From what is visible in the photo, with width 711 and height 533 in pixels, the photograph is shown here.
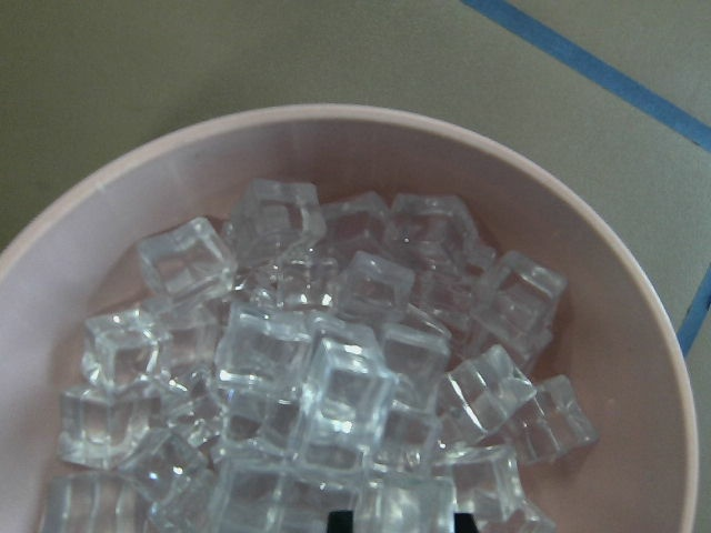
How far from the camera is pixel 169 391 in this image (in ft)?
0.553

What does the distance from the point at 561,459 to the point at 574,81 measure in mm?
163

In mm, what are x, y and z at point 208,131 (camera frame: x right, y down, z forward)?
(-34, -31, 118)

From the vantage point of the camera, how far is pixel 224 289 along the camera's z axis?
6.70 inches

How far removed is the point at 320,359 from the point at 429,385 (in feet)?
0.127

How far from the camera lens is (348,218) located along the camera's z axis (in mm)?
177

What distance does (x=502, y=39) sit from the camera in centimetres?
22.8

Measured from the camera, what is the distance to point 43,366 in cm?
15.2

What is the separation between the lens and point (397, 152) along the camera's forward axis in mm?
142

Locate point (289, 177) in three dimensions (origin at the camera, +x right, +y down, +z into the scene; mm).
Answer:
(-22, -28, 165)

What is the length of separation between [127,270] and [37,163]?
8.1 cm

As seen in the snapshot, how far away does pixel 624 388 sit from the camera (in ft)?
0.527

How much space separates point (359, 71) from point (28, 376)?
6.54 inches

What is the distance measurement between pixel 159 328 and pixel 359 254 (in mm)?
70

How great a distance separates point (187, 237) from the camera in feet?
0.548

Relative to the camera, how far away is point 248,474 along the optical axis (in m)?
0.162

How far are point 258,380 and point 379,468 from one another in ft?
0.154

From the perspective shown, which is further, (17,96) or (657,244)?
(657,244)

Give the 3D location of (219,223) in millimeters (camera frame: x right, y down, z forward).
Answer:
(-46, -14, 172)

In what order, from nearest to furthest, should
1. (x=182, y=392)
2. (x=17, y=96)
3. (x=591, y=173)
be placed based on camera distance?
(x=182, y=392)
(x=17, y=96)
(x=591, y=173)

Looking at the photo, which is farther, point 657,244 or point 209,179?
point 657,244

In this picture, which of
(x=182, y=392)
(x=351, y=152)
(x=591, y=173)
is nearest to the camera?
(x=351, y=152)
